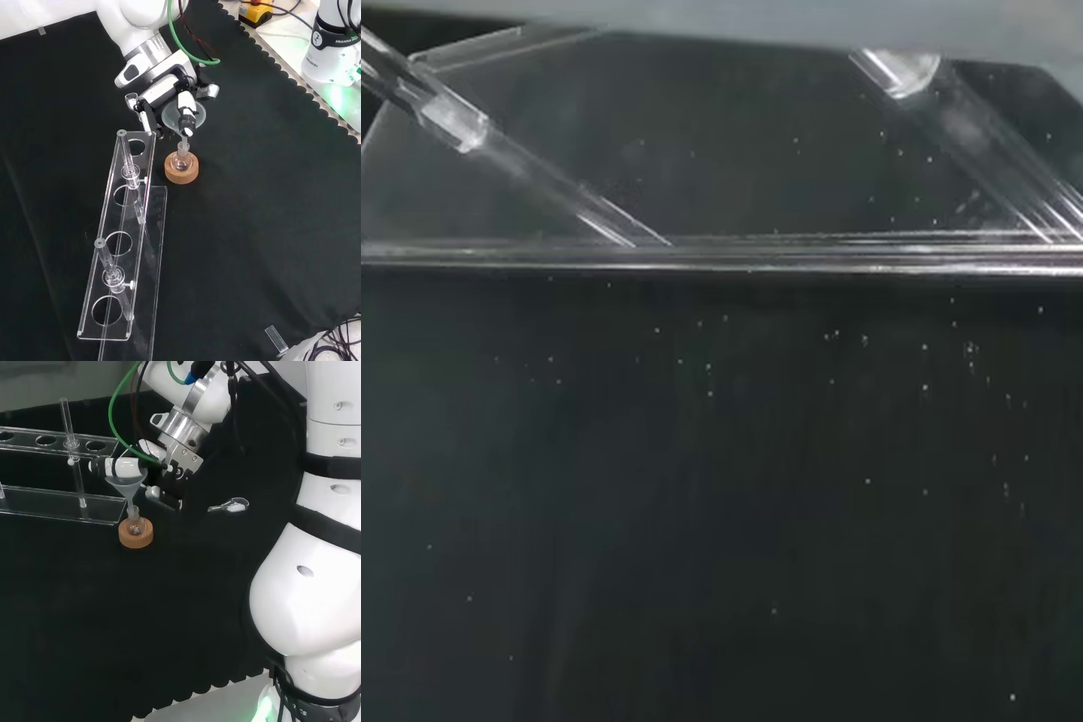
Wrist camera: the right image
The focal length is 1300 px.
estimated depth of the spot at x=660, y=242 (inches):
13.8
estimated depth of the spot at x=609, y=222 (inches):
14.7
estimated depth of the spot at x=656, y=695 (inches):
10.9
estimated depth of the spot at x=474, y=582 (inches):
13.6
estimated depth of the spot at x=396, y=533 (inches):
15.2
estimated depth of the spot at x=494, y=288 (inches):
16.2
